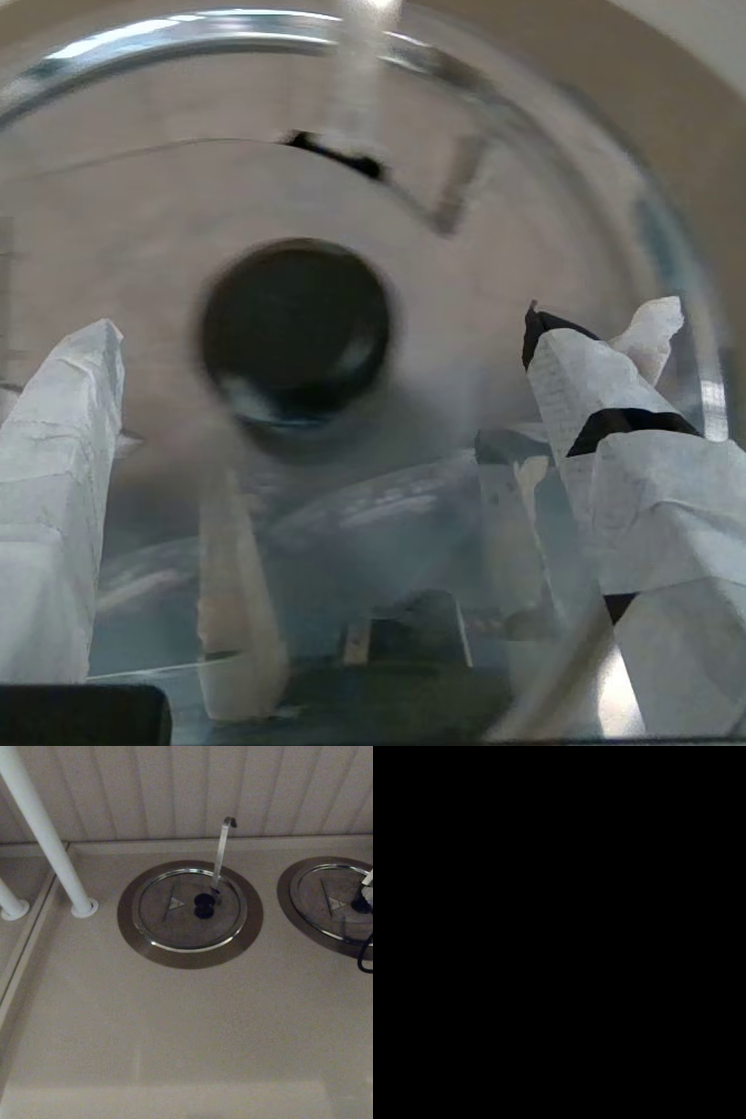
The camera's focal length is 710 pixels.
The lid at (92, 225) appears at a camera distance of 8 inches.
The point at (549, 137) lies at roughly 8 inches from the camera.
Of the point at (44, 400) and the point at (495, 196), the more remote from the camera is the point at (495, 196).
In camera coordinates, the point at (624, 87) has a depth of 8 inches.
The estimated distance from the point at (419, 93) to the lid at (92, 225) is 4 inches.
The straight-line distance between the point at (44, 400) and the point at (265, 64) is 6 inches.
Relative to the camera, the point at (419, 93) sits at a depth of 8 inches.
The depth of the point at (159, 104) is 8 inches.
